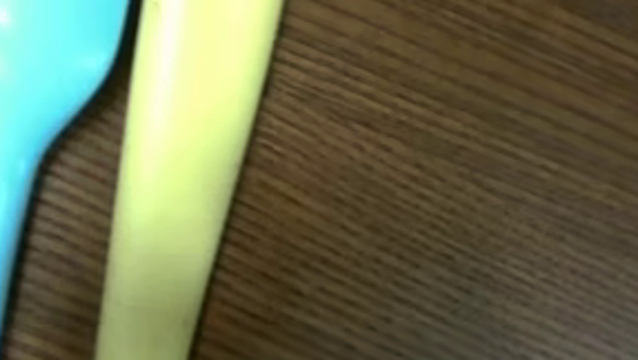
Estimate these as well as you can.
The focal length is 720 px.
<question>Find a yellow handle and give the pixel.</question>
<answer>column 183, row 178</answer>
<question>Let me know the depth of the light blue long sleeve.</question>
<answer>no light blue long sleeve in this image</answer>
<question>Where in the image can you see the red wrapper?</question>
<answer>red wrapper not found</answer>
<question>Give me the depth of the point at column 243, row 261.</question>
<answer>11.6 centimeters</answer>
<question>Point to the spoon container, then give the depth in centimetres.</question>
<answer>not visible</answer>
